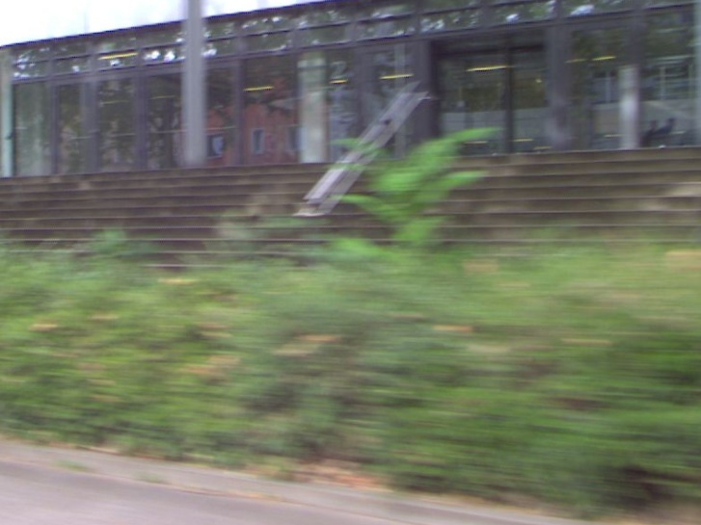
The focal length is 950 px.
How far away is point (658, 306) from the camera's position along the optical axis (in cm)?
443

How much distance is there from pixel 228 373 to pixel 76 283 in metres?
2.27

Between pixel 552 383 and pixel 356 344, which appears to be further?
pixel 356 344

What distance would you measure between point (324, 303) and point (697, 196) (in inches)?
289

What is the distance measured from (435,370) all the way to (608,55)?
25.1 metres

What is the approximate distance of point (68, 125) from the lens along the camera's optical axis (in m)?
23.1

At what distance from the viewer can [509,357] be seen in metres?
4.43

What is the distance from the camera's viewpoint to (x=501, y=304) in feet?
16.2

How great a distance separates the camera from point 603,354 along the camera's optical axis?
419cm

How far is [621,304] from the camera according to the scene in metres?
4.42

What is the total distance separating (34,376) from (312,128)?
47.7 ft

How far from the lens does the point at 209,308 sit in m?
5.68

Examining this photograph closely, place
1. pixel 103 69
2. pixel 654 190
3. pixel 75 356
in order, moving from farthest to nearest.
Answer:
1. pixel 103 69
2. pixel 654 190
3. pixel 75 356

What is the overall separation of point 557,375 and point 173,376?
7.05 ft

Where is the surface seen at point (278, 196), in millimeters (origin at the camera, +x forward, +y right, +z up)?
(13351, -1040, 903)

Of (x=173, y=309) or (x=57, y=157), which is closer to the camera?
(x=173, y=309)

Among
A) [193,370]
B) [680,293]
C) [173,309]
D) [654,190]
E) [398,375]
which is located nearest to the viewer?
[680,293]

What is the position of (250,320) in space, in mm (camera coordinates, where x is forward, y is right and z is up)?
(5590, -604, -327)

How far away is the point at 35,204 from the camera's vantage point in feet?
49.3

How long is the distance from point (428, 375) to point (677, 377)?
109cm

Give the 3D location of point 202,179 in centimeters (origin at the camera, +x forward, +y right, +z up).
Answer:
(1459, -231, 124)

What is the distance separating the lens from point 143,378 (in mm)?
5291

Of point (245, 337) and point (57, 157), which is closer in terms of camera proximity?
point (245, 337)
